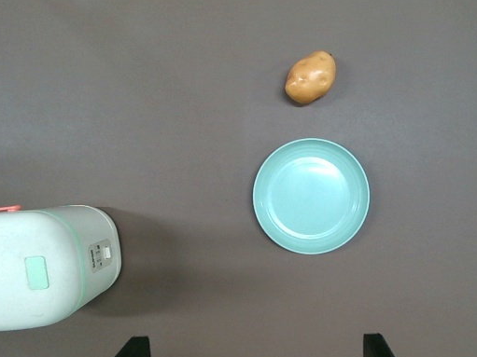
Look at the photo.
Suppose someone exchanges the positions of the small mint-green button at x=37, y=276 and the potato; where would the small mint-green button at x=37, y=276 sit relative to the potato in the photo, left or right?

Right.

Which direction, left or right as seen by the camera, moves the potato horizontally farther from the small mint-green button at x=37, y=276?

Right.

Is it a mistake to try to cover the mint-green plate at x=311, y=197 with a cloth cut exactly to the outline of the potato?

Yes.

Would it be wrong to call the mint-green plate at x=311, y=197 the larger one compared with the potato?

No.

